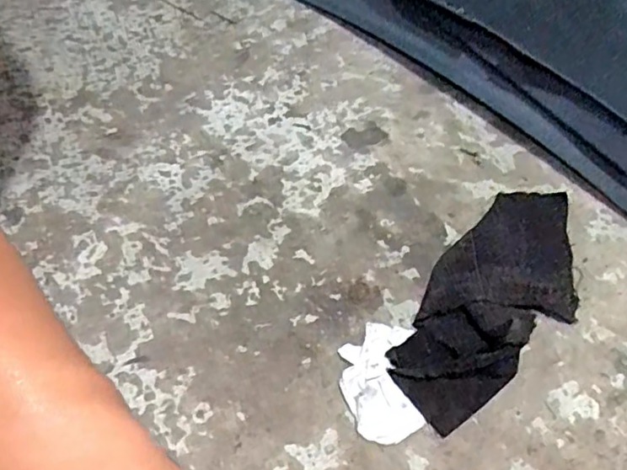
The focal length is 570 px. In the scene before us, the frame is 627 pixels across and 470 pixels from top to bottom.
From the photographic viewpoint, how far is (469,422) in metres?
0.510

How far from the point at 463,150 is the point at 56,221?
1.637 feet

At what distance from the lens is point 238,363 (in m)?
0.543

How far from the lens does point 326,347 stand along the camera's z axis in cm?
55.4

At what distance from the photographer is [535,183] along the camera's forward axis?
27.50 inches

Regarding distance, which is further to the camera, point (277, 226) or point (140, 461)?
point (277, 226)

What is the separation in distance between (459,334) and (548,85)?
37.5 cm

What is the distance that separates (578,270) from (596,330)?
71 mm

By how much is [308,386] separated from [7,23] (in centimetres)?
71.8

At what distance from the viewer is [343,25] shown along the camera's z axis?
888mm

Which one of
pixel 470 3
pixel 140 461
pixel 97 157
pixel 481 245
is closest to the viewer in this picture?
pixel 140 461

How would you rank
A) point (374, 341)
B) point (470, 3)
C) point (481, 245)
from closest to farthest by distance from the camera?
point (374, 341) < point (481, 245) < point (470, 3)

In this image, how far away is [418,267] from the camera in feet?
2.009

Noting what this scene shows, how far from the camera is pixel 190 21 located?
890 mm

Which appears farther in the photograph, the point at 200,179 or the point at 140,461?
the point at 200,179

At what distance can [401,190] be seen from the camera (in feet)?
2.241

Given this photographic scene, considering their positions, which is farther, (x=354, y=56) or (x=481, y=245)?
(x=354, y=56)

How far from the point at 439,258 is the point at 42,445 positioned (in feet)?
1.623

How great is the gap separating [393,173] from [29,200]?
42.9cm

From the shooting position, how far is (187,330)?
56.5 centimetres

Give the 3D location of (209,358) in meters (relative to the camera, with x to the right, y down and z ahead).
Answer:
(-0.100, 0.119, 0.545)

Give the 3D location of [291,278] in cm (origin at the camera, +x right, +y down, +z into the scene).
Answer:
(-2.4, 4.6, 59.9)

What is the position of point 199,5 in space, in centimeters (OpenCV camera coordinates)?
(-18.3, -36.9, 90.8)
